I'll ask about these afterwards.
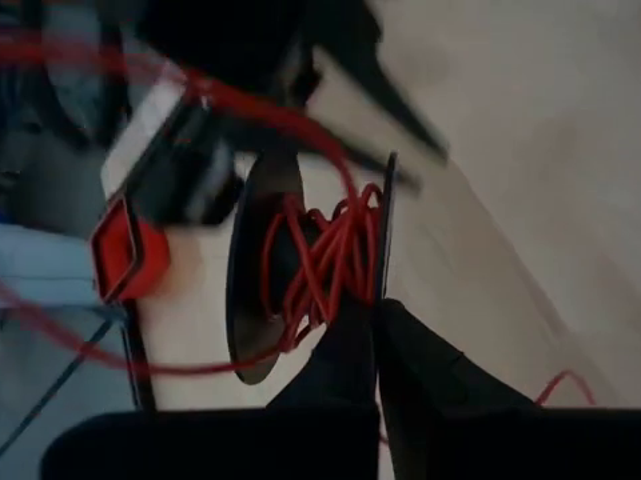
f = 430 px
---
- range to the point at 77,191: 9.8 feet.
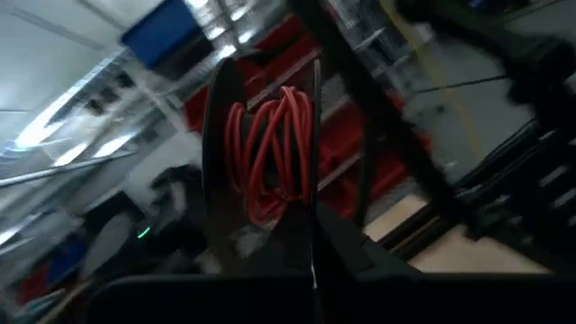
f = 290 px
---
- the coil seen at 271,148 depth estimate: 0.4 feet.
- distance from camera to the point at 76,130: 13.1 feet.
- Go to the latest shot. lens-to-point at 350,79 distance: 1.4 feet.
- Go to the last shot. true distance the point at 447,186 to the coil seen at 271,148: 1.5 feet.
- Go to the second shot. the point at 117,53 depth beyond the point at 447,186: 10.3 feet.
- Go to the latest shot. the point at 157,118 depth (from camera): 13.7 feet.
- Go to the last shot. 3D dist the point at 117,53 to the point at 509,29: 13.8 feet.
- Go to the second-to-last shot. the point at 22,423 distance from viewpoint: 10.3 feet.
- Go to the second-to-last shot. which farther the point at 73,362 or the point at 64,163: The point at 64,163.
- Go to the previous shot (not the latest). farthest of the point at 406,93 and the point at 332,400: The point at 406,93.
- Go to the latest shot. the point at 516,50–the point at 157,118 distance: 14.4 feet.
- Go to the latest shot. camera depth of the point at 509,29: 1.5 feet.
